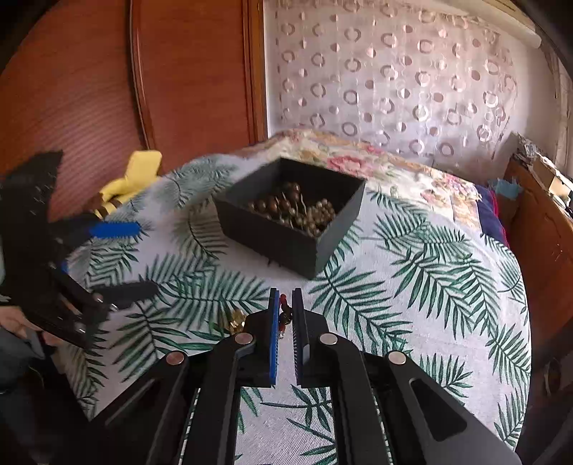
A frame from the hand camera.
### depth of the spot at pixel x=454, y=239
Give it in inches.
Roughly 9.8 in.

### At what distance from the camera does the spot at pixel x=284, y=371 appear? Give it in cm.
Approximately 15.1 cm.

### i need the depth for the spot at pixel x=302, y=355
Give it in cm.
It's 7.4 cm away.

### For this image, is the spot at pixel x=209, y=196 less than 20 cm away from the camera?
no

